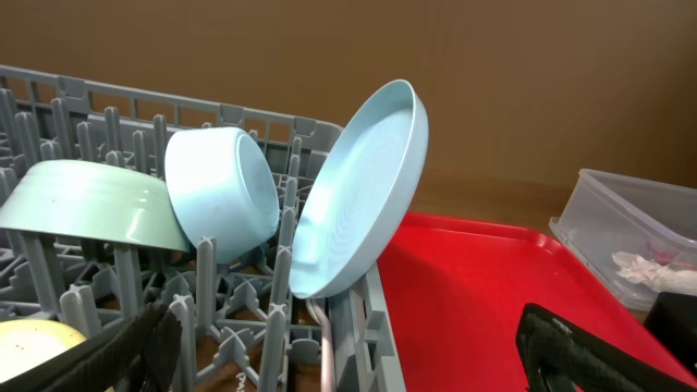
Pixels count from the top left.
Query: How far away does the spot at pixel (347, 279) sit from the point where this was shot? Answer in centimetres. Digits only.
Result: 22.1
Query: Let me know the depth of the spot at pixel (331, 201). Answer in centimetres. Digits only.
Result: 35.2
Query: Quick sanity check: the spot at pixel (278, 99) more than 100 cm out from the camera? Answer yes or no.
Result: No.
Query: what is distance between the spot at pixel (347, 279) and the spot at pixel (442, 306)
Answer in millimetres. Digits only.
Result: 176
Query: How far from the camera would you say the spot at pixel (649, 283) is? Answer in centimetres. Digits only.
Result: 43.8
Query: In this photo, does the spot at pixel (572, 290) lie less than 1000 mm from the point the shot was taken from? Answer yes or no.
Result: Yes.
